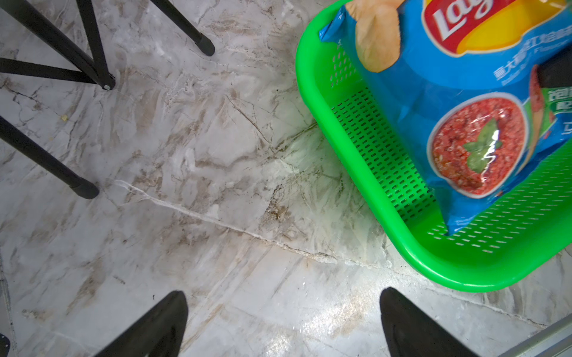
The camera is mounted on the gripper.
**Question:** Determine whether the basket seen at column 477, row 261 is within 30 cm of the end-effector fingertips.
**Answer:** yes

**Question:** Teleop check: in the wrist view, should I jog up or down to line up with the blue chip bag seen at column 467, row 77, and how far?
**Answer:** up 8.8 cm

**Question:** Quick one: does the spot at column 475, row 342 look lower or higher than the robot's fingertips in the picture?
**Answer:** lower

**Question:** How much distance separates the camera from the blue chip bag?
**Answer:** 13.7 cm

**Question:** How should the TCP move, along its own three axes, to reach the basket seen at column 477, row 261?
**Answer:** right 15.0 cm, down 3.1 cm, forward 5.0 cm

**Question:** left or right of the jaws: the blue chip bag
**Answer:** right

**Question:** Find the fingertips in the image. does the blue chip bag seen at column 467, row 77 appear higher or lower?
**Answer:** higher

